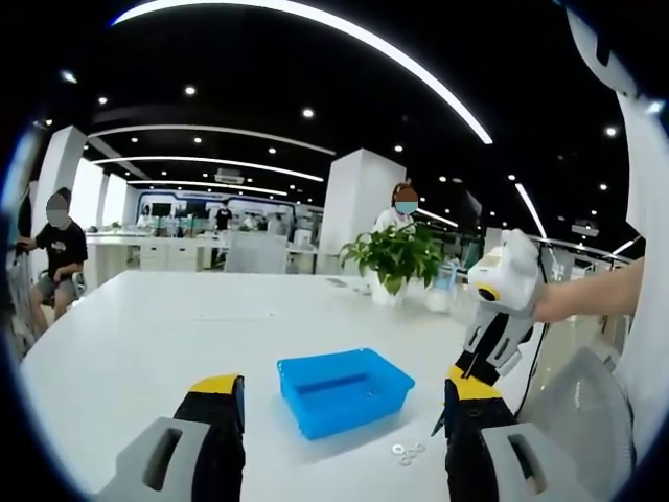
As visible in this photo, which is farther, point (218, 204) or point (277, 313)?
point (218, 204)

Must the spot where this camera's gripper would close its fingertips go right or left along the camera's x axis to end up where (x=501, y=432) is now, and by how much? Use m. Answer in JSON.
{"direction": "right", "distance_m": 0.052}

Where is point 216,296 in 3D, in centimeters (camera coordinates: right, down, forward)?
(-43.9, 7.8, 65.5)

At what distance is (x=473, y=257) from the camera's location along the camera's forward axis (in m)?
1.741

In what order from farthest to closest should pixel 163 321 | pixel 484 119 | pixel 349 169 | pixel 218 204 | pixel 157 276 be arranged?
pixel 218 204, pixel 349 169, pixel 484 119, pixel 157 276, pixel 163 321

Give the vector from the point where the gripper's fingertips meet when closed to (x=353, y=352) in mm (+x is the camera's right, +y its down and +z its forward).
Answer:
(9, 76, 241)

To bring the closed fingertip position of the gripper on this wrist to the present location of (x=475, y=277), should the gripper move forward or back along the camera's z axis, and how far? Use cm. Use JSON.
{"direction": "forward", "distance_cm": 8.5}

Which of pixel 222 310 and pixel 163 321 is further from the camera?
pixel 222 310

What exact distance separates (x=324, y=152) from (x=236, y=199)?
247.3cm

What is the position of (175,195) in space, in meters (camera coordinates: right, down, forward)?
(-4.190, -1.923, 3.937)

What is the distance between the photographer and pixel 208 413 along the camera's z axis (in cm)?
6.1

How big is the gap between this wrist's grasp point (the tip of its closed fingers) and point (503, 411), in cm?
8.3

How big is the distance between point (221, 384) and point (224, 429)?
0.034m

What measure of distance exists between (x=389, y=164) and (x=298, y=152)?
1822mm

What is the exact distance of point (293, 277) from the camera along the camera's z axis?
113.5 centimetres

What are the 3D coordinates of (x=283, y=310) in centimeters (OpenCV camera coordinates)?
(-19.1, 11.2, 65.1)

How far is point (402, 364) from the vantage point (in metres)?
0.426

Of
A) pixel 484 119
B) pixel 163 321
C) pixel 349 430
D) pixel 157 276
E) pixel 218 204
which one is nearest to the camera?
pixel 349 430

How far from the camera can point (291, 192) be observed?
5.136 meters

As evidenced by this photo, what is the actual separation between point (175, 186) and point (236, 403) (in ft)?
19.906

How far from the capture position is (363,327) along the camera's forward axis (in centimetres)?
60.4

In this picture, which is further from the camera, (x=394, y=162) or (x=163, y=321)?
(x=394, y=162)

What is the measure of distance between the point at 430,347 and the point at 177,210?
5785mm

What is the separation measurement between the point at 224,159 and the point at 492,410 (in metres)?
5.338

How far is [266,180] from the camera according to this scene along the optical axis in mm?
4837

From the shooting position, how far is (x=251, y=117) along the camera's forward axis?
8.102 ft

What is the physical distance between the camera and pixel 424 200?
474.3cm
